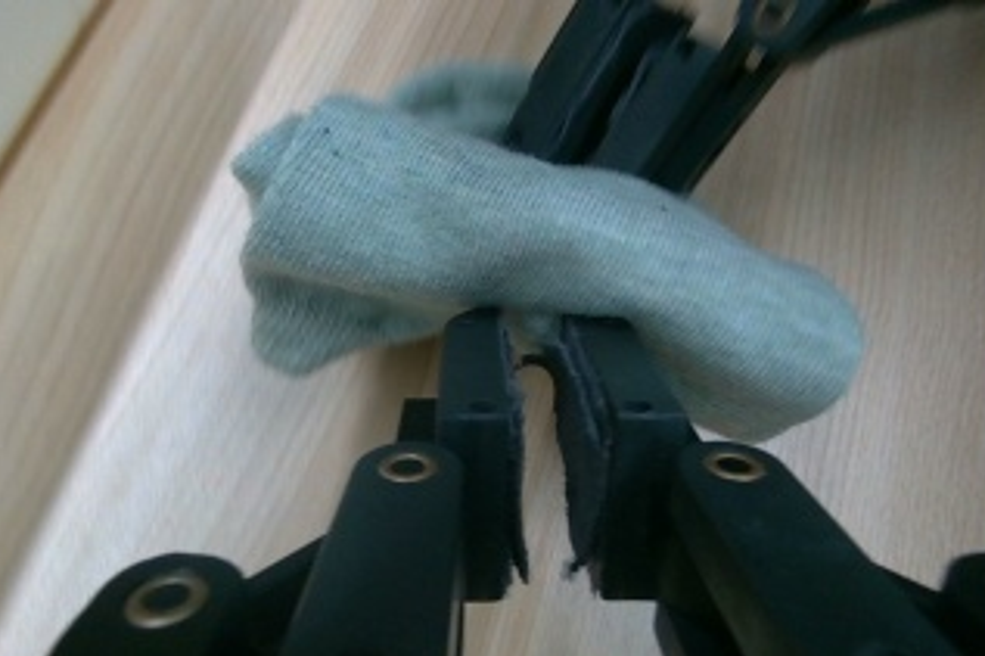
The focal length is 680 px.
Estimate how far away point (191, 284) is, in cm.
14.1
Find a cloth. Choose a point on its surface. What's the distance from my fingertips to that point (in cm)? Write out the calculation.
Where the fingertips would meet: pixel (542, 418), depth ≈ 11.4 cm
Cloth: pixel (417, 225), depth ≈ 8.8 cm
Forward = object depth − fingertip depth = 8.8 − 11.4 = -2.6 cm
Right of the fingertips ≈ -1.8 cm
Down from the fingertips ≈ -2.7 cm
Total distance = √(forward² + right² + down²) = √((-2.6)² + (-1.8)² + (-2.7)²) = 4.2 cm
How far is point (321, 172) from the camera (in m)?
0.085
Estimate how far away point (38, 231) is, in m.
0.144
